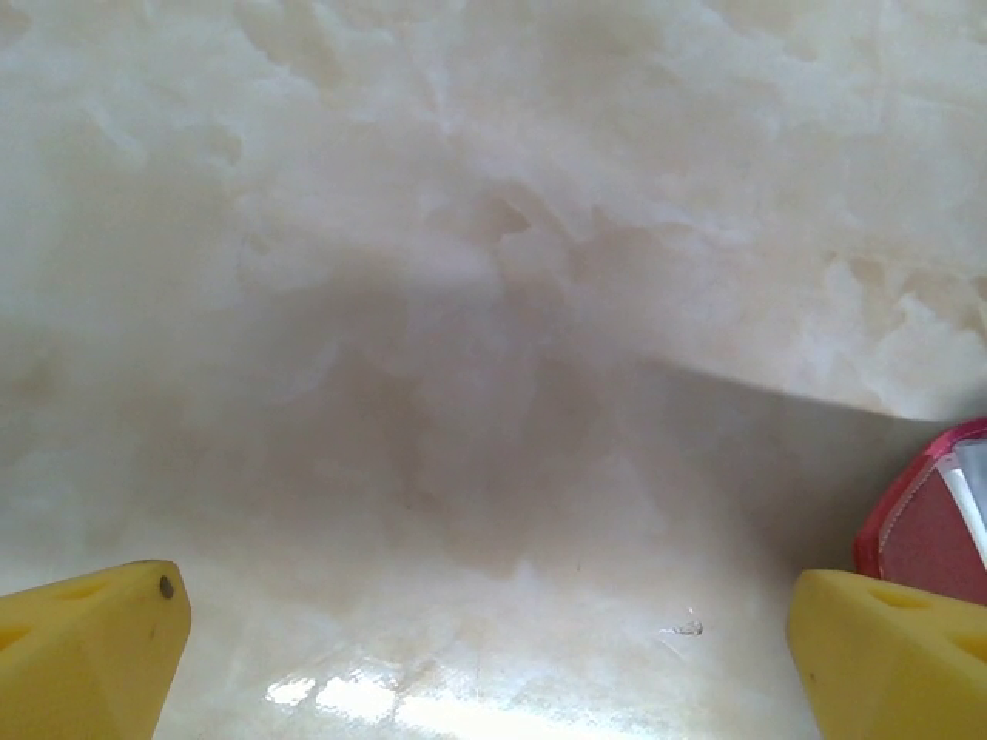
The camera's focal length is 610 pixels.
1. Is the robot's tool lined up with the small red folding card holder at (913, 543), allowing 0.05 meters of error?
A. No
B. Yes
A.
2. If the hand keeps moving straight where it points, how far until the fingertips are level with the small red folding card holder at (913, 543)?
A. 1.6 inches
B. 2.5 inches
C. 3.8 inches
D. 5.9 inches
A.
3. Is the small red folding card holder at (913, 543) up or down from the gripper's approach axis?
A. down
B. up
A.
